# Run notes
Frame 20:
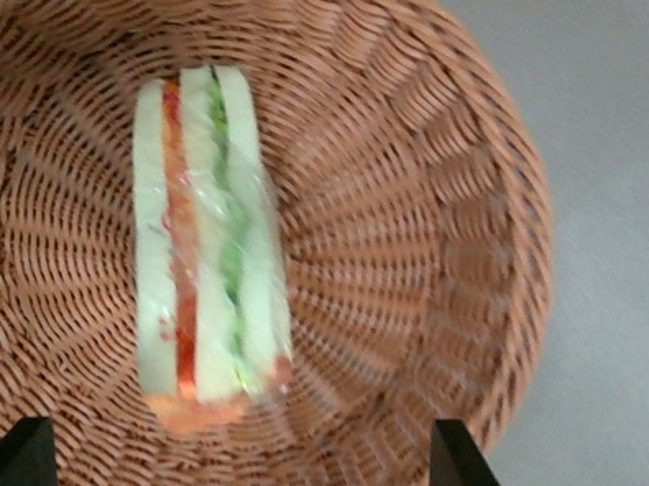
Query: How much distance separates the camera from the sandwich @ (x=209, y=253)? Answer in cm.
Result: 22.9 centimetres
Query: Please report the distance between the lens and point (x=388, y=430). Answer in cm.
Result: 31.4 centimetres
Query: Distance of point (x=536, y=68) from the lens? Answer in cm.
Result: 30.1 centimetres
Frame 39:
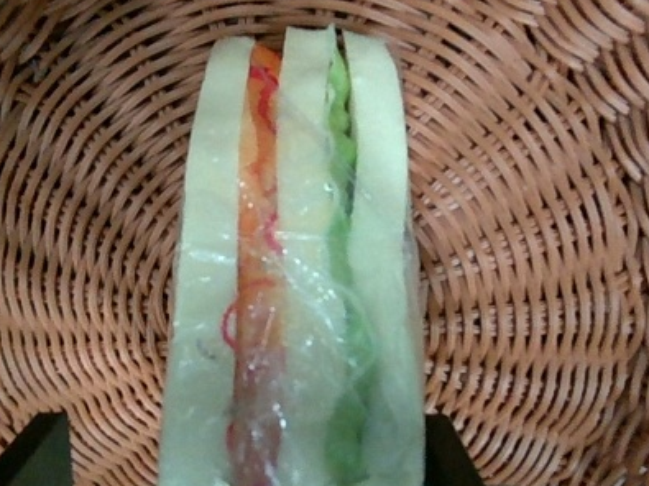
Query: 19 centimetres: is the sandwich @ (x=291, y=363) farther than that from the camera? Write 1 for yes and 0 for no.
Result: 0
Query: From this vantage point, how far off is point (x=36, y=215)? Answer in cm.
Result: 20.0 centimetres
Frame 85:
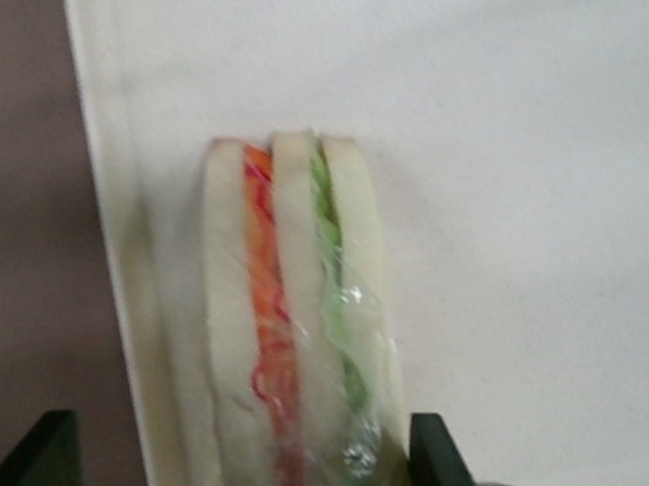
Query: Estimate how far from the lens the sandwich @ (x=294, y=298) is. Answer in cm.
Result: 15.3 centimetres
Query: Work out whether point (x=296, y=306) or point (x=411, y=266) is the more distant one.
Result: point (x=411, y=266)
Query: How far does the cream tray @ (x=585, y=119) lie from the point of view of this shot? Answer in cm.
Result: 21.1 centimetres
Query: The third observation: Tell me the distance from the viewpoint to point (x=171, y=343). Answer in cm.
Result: 22.0 centimetres
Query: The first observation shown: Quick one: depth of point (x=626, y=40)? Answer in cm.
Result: 29.7 centimetres
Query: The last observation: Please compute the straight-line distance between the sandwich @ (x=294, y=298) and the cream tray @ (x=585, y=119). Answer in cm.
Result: 12.2 centimetres
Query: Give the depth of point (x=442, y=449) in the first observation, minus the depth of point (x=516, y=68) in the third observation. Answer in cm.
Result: -7.0 centimetres
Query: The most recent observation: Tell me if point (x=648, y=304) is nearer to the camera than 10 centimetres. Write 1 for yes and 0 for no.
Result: 0
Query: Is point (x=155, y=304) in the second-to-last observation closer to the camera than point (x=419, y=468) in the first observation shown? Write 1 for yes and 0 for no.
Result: 1
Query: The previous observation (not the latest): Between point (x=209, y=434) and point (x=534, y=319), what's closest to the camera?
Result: point (x=209, y=434)
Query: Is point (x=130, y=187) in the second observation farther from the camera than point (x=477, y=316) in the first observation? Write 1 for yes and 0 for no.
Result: 0
